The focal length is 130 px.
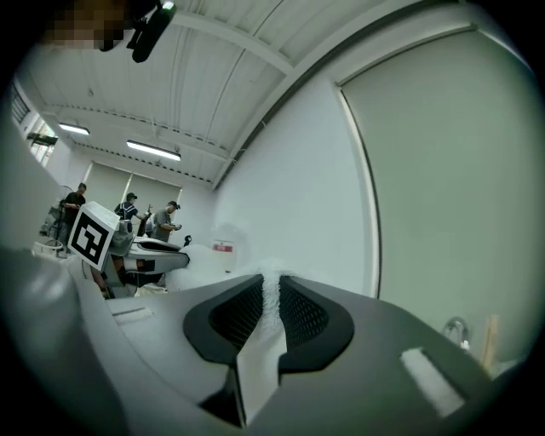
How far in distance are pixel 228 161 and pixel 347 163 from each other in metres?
2.38

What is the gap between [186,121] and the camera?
1597 mm

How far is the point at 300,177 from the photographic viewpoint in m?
0.73

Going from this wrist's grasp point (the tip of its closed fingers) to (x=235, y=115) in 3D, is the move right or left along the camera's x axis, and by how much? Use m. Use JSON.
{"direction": "left", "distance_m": 0.537}

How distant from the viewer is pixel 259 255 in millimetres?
894

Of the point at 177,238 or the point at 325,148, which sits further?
the point at 177,238

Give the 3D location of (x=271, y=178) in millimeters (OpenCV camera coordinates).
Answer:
(-16, -281, 1033)

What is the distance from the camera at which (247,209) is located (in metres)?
1.29

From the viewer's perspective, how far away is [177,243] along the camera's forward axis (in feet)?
9.97

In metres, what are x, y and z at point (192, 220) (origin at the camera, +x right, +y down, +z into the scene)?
(-2.366, 0.248, 3.374)

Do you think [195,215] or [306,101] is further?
[195,215]

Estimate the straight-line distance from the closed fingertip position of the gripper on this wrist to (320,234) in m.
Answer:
0.47

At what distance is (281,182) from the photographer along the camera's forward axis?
888mm

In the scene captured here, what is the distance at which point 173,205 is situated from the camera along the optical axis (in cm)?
219.0

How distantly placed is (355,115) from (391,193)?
60.2 cm

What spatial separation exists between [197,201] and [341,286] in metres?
4.11

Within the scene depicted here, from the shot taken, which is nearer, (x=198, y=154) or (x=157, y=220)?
(x=157, y=220)

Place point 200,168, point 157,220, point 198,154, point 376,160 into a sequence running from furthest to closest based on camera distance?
point 200,168 > point 198,154 > point 157,220 > point 376,160

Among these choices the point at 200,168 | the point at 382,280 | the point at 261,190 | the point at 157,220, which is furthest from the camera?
the point at 200,168

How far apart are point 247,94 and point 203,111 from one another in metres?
0.74

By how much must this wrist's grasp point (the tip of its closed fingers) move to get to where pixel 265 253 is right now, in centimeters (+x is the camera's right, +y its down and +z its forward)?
(-4.7, 22.2, 73.2)

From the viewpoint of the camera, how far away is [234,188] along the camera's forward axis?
201.6 cm

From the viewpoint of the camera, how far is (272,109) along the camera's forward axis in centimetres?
137.3

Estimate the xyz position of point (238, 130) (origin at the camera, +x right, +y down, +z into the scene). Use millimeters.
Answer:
(-572, -1330, 1842)

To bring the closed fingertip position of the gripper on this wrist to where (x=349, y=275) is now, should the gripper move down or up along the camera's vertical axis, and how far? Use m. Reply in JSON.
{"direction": "down", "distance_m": 0.164}

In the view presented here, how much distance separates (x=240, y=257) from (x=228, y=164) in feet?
6.68

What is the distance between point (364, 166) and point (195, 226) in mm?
3996
